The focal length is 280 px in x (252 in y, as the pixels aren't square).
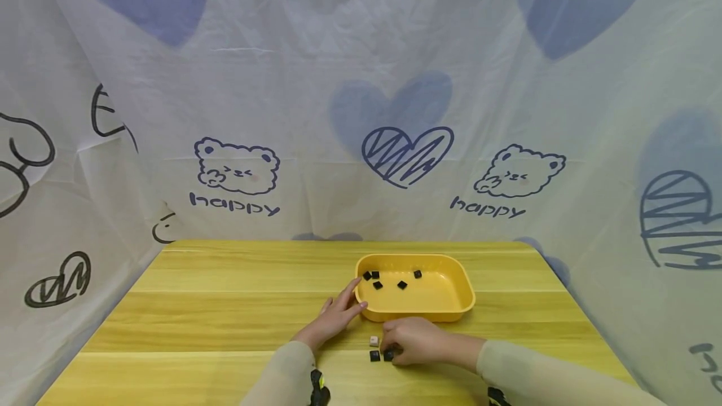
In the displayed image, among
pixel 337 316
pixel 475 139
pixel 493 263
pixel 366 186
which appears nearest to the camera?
pixel 337 316

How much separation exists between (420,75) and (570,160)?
40.6 cm

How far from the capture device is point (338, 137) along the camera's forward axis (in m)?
0.553

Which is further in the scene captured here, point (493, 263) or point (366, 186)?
point (493, 263)

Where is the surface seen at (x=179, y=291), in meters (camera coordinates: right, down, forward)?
(-0.411, 0.220, 0.633)

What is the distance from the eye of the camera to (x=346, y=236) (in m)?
0.786

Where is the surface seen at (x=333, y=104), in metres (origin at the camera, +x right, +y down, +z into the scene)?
(-0.054, -0.194, 0.504)

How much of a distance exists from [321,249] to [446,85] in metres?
0.525

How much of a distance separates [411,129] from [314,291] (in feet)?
1.454

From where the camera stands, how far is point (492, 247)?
30.54 inches

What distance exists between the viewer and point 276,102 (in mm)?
509

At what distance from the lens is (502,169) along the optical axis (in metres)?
0.637

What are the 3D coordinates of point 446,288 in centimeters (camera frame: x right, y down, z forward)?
(19.2, 21.5, 65.0)

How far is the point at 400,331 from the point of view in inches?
18.78

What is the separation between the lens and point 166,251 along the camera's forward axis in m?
0.741

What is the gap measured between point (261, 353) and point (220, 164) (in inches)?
16.85

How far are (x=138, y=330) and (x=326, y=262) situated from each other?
40.0cm

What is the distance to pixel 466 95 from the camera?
514 millimetres

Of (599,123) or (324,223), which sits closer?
(599,123)

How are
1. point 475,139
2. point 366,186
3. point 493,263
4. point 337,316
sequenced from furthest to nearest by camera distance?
1. point 493,263
2. point 366,186
3. point 475,139
4. point 337,316

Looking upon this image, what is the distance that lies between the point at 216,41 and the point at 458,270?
665 mm

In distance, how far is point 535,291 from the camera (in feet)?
2.167

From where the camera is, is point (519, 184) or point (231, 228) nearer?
point (519, 184)
